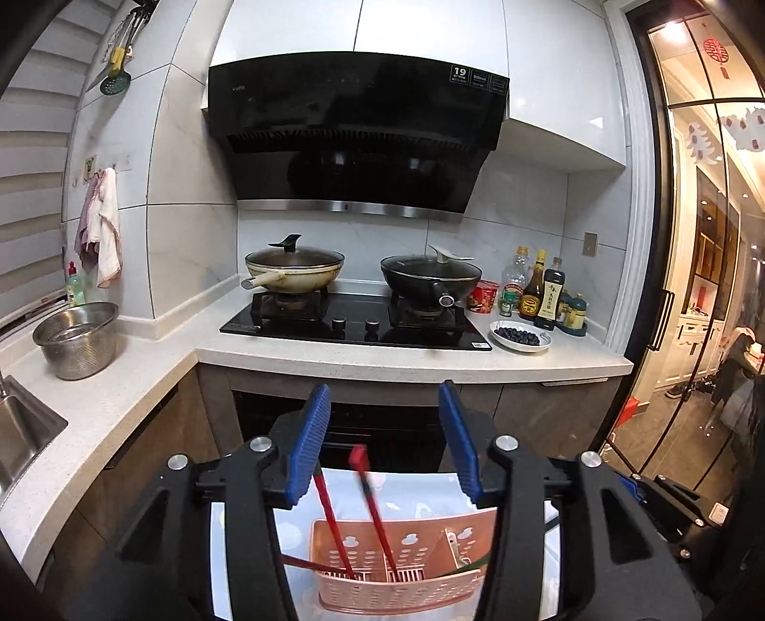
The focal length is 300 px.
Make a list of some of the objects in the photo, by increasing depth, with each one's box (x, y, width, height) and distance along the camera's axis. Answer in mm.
1. red chopstick: [313, 462, 43, 117], 207 mm
2. black range hood: [208, 52, 300, 165], 764 mm
3. stainless steel pot: [240, 234, 105, 60], 790 mm
4. stainless steel pot: [381, 245, 101, 66], 795 mm
5. plate of blueberries: [490, 320, 62, 33], 837 mm
6. black gas stove: [220, 289, 272, 62], 904 mm
7. dark sauce bottle: [534, 257, 31, 74], 980 mm
8. red container: [467, 280, 32, 34], 1087 mm

